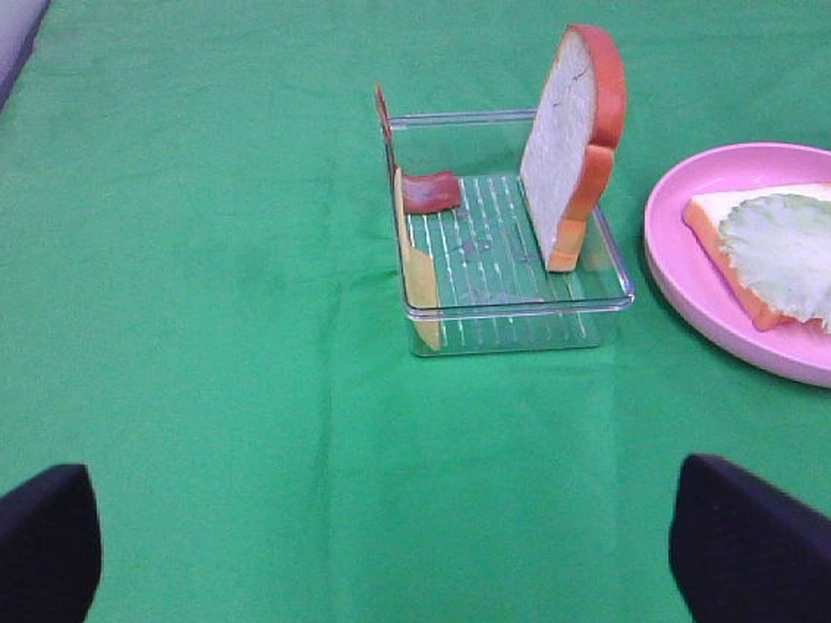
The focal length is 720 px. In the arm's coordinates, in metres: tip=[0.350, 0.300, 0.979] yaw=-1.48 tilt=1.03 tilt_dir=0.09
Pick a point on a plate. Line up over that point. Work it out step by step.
Plate: at (680, 288)
Where the gripper would land: below the image
Gap right in the image ≈ 0.187 m
Gap up in the image ≈ 0.240 m
Image right, in the arm's axes = (cos(yaw), sin(yaw)) = (cos(-1.48), sin(-1.48)) = (0.091, -0.996)
Image up, in the arm's axes = (-sin(yaw), cos(yaw)) = (0.996, 0.091)
Move = gap right × image right + gap up × image up = 0.187 × (0.091, -0.996) + 0.240 × (0.996, 0.091) = (0.256, -0.164) m
Goal = tip + move = (0.350, 0.300) + (0.256, -0.164) = (0.606, 0.136) m
Distance to move = √(0.256² + (-0.164)²) = 0.304 m
Lined up before moving (within 0.02 m)? 0.304 ≥ 0.02, so no
